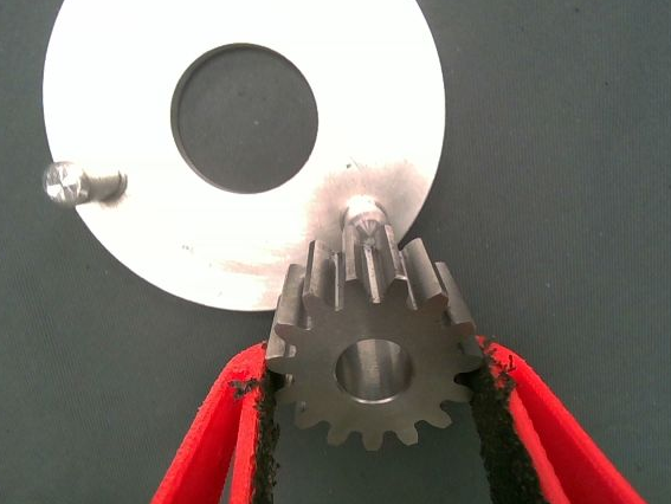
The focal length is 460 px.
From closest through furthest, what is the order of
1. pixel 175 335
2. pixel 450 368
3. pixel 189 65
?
pixel 450 368
pixel 189 65
pixel 175 335

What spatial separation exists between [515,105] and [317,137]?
7.1cm

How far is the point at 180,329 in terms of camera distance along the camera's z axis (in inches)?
7.02

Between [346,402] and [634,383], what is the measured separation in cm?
16.0

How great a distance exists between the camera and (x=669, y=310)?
18.2cm

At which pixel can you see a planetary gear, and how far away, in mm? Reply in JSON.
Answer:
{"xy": [373, 353], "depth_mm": 98}

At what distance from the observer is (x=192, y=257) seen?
16.8 centimetres

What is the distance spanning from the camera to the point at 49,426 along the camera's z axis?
18.9 cm

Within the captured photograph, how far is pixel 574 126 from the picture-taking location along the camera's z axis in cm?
16.4

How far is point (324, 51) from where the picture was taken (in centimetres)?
15.1

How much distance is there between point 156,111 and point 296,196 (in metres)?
0.056

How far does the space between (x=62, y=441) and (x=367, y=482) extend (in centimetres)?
13.2

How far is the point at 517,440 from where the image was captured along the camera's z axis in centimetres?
7.2

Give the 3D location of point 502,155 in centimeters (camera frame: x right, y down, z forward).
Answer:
(6.0, -3.5, 16.5)

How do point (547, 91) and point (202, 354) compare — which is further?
point (202, 354)

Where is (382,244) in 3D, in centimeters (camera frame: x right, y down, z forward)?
(1.0, -0.2, 9.4)

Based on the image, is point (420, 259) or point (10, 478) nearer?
point (420, 259)

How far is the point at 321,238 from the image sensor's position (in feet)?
0.545
